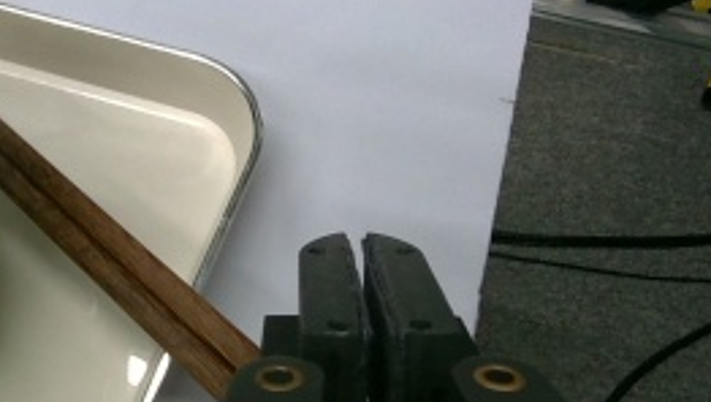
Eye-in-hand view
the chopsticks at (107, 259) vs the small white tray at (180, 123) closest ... the chopsticks
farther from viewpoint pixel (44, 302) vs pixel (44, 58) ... pixel (44, 58)
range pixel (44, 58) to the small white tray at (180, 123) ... 4.8 centimeters
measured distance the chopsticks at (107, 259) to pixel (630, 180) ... 93.5 centimeters
